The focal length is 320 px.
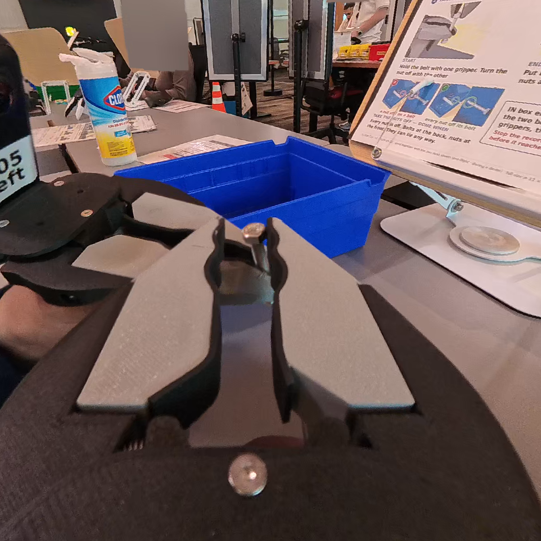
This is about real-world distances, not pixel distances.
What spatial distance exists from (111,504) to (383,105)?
1.470ft

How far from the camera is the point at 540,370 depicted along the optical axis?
290 millimetres

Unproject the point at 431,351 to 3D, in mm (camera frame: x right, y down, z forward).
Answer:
(36, 18, 79)

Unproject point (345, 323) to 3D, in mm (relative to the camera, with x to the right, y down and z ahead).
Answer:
(18, 13, 85)

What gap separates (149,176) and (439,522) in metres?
0.46

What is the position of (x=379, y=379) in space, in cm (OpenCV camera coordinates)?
(2.2, 2.3, 7.2)

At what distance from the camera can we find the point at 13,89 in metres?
0.13

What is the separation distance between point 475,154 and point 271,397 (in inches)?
11.35

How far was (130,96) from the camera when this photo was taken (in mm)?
1446

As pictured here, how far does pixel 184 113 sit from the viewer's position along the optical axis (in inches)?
48.89

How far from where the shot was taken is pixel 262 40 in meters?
1.20

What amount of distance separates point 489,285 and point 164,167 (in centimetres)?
42.1

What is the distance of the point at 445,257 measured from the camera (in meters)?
0.41

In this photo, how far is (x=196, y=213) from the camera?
0.17 meters

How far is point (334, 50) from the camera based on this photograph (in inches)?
118.10

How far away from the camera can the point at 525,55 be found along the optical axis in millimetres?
295

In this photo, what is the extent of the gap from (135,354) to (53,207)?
14.0cm

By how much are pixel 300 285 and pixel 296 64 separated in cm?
118.0
